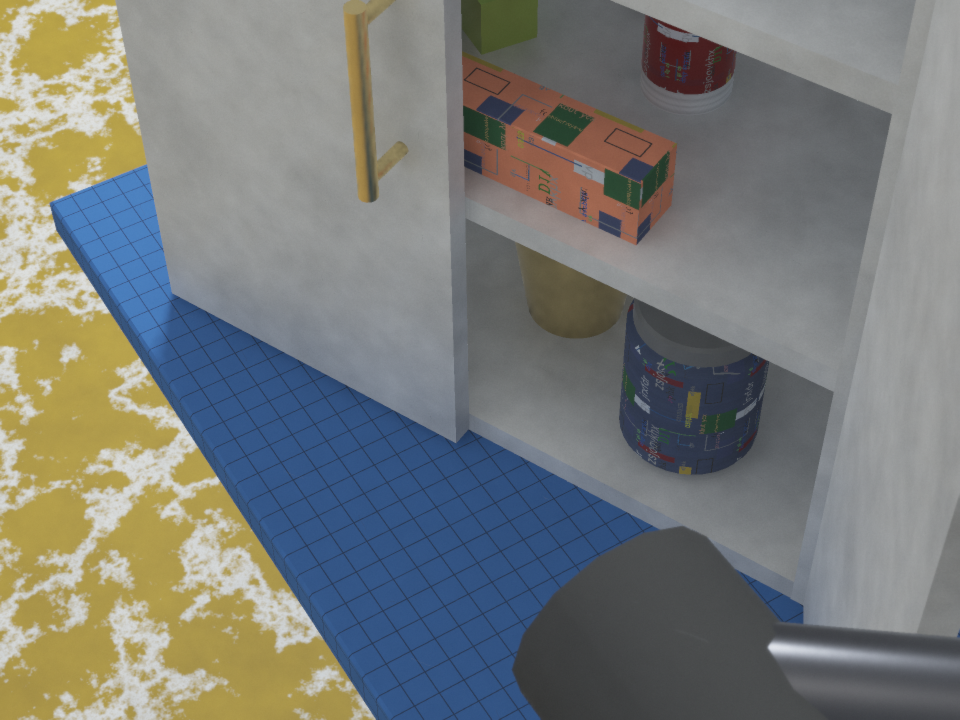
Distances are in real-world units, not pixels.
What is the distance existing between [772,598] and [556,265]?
0.23 metres

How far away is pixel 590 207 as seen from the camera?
3.122 feet

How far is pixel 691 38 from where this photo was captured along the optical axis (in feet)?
3.21

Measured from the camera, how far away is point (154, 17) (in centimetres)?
100.8

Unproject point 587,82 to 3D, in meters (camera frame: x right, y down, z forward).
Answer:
(0.060, -0.155, 1.036)

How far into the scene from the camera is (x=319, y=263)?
1071 mm

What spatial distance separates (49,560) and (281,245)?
0.93 meters

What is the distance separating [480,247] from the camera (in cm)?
120.2

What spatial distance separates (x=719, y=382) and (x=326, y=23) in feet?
0.94

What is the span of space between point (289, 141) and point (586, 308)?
221 millimetres

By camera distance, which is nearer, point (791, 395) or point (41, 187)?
point (791, 395)

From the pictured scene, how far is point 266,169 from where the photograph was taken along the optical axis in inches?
40.94

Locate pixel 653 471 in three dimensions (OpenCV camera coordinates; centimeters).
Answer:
(10.1, 6.5, 108.0)

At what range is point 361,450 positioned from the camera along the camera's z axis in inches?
43.79

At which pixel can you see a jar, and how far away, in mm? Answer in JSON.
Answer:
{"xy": [687, 394], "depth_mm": 1018}

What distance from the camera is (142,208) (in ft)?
4.11

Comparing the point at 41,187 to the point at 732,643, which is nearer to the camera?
the point at 732,643

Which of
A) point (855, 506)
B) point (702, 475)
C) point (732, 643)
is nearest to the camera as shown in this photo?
point (732, 643)
